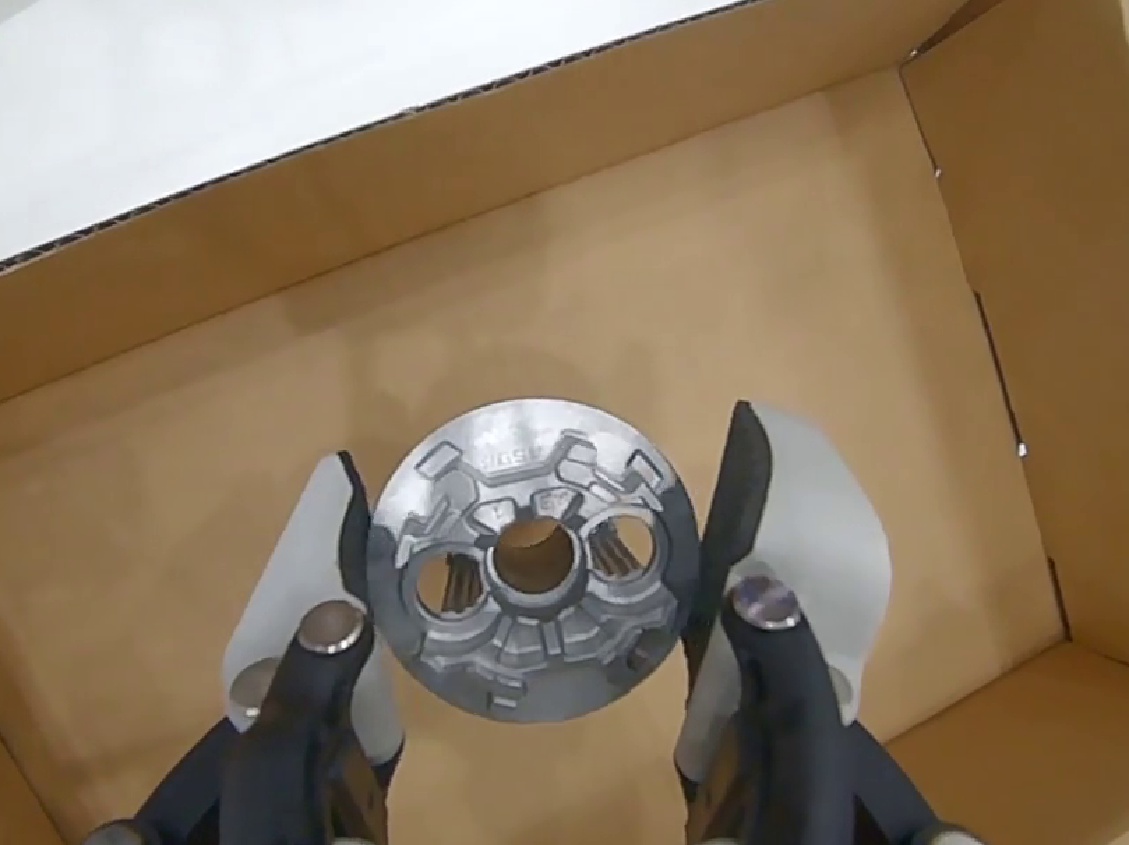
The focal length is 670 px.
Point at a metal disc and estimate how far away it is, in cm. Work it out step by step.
Pixel: (533, 583)
Opposite edges: (532, 399), (532, 720)
Size in pixels = 720 - 399 = 321 px
True size ≈ 5.3 cm
Distance from the camera = focal length × true size / size in pixels = 670 × 5.3 / 321 = 11.1 cm
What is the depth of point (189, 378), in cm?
16.5
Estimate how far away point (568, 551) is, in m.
0.113
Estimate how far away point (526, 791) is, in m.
0.191
